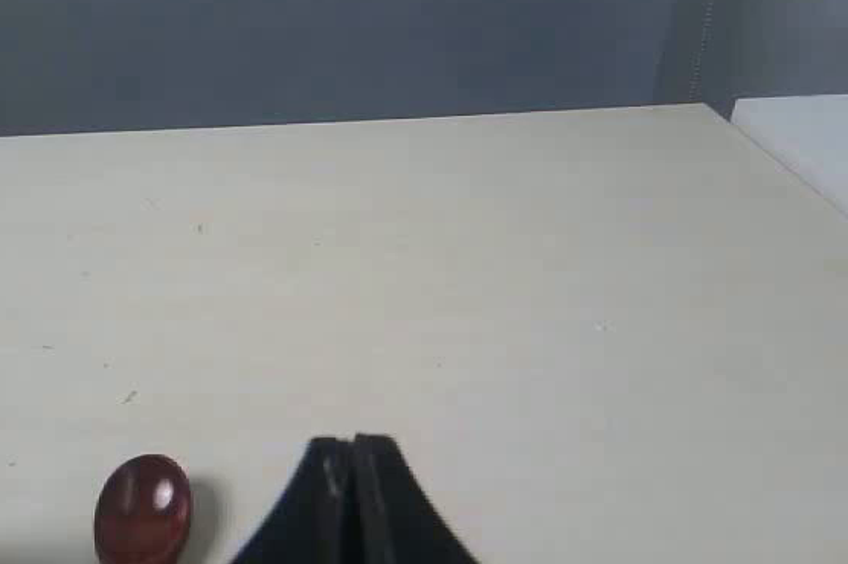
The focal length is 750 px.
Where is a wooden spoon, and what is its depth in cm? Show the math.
Pixel: (144, 499)
Edges: (96, 553), (180, 553)
Size in the image = 180 - 96 = 84 px
Physical size ≈ 3.2 cm
Distance = focal length · physical size / size in the image = 750 · 3.2 / 84 = 28.6 cm
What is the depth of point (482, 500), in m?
0.325
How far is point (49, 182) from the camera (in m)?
0.584
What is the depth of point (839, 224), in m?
0.498
